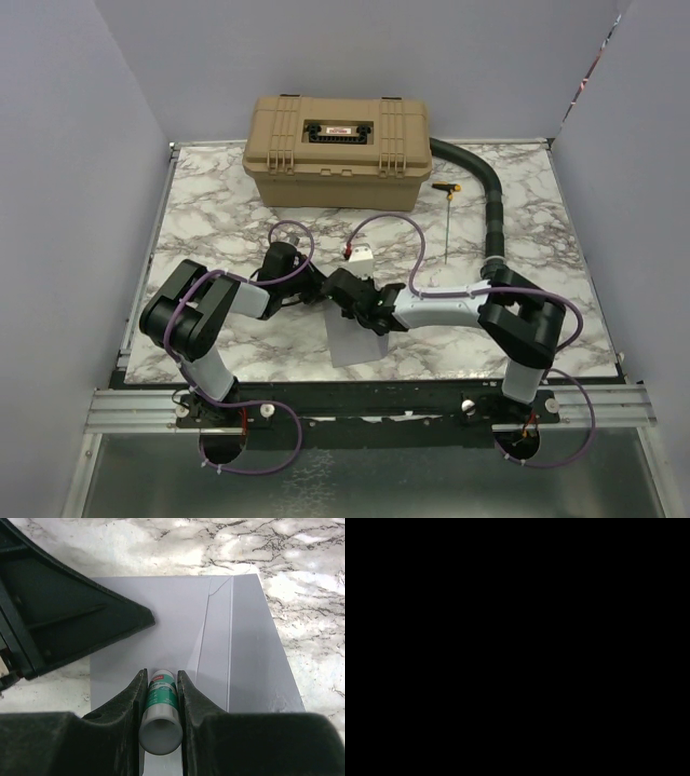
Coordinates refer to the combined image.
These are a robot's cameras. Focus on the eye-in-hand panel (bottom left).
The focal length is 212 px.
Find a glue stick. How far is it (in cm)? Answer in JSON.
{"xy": [162, 703], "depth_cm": 10.3}
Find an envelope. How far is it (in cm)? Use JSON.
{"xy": [178, 625], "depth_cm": 16.1}
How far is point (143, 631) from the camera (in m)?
0.164
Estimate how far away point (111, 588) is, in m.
0.164
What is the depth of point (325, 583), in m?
0.148
